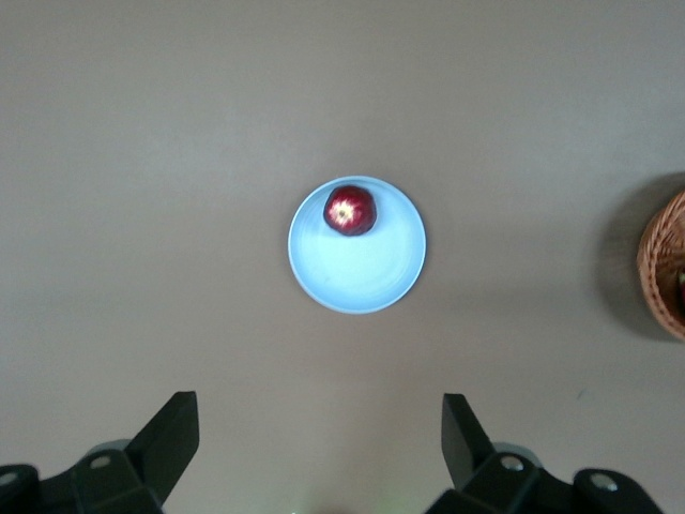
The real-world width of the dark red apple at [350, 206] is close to 6.7 centimetres.
